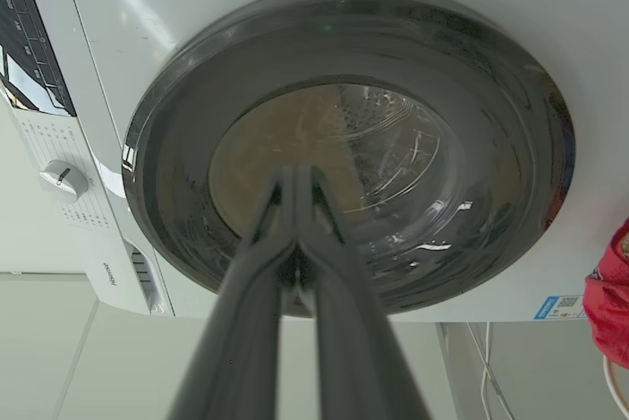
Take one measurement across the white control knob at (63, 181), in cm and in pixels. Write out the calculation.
Actual size ≈ 5.3 cm
Endpoints: (47, 165), (79, 197)
Apparent size = √((79 - 47)² + (197 - 165)²) = 45 px
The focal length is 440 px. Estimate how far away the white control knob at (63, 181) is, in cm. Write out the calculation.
Depth = focal length · actual size / apparent size = 440 · 5.3 / 45 = 51.8 cm
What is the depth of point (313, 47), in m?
0.375
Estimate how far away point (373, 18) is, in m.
0.348
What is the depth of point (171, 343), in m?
1.572
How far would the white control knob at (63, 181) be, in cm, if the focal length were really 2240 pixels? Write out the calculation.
Depth = focal length · actual size / apparent size = 2240 · 5.3 / 45 = 263.8 cm
